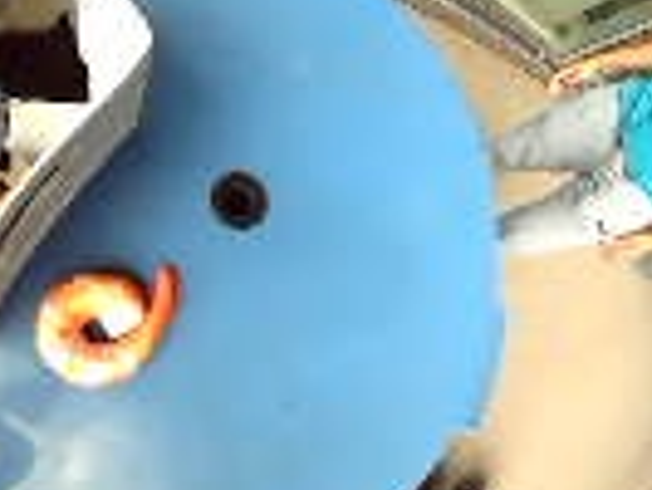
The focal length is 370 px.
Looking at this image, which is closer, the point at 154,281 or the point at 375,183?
the point at 154,281

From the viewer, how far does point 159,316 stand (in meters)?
0.374

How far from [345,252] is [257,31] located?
0.354 meters

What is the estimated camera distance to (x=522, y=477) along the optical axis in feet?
5.563

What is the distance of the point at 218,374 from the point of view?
0.420m

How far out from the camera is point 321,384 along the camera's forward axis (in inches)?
18.98

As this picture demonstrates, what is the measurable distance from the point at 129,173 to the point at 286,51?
29.1 cm

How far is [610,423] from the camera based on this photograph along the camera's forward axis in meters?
2.335

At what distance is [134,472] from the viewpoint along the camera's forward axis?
35.4 cm

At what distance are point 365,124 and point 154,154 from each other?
0.320 metres

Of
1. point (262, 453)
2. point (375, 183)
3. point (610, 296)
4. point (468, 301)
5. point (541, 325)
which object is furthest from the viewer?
point (610, 296)

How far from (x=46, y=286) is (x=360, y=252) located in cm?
40.1

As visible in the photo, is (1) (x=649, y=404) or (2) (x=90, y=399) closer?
(2) (x=90, y=399)

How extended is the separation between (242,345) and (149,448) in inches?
6.44

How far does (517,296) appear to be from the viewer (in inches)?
73.58

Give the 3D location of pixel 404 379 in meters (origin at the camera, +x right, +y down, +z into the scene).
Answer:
(0.120, 0.214, 0.550)

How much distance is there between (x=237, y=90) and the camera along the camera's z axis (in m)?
0.473

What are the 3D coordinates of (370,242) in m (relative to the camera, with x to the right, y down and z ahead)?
(0.065, -0.003, 0.548)

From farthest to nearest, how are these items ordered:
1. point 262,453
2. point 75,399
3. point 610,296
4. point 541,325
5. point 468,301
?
point 610,296, point 541,325, point 468,301, point 262,453, point 75,399

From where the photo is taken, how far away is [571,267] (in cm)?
224.0

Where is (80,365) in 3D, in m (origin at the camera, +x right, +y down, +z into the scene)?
(-0.241, 0.115, 0.316)

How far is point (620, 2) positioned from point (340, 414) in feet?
10.350

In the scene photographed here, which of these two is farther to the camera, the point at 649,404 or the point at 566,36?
the point at 649,404
